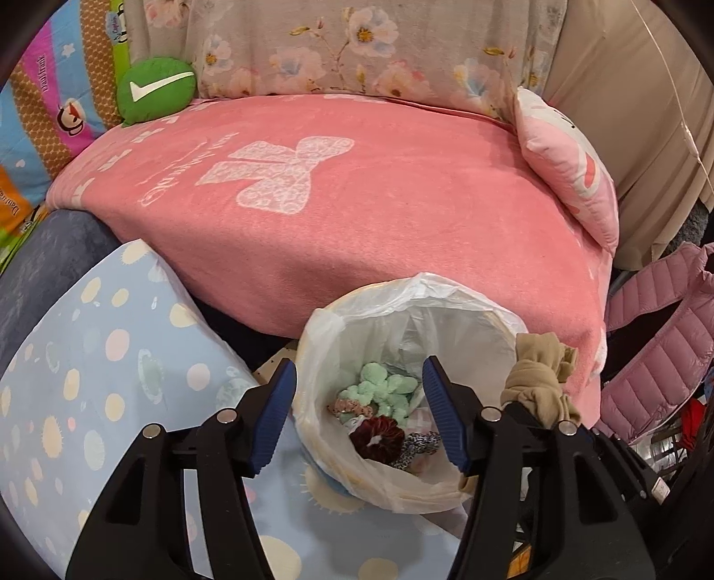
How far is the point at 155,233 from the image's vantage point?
1.215 feet

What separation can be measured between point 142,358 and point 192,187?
28.1 centimetres

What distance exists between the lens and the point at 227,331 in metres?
0.509

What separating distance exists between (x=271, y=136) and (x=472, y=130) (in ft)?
1.691

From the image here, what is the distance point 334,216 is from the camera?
34.6cm

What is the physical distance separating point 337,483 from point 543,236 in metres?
0.440

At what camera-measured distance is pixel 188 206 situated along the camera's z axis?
0.344 metres

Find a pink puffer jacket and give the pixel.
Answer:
[660,338]

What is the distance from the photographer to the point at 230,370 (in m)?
0.253

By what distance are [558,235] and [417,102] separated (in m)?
0.620

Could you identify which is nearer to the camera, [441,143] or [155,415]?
[155,415]

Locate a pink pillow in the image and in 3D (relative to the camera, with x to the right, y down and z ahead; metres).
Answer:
[567, 169], at (0.424, -0.243, 0.396)

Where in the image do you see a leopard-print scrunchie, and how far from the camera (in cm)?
[417, 446], 34.4 cm

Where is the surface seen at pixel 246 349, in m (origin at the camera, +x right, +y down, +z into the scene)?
(-0.225, 0.121, 0.518)

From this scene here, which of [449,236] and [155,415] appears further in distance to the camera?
[449,236]

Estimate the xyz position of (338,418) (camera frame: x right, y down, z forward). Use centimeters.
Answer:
(-2.9, 19.1, 37.4)

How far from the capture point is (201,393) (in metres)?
0.231

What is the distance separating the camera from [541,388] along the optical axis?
12.6 cm

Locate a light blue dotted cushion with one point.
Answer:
[89, 379]

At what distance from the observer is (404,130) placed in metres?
0.550

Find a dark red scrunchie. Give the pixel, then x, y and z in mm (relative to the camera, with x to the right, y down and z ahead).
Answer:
(377, 437), at (27, 205, 340)

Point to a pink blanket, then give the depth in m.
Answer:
[357, 200], 0.371 m
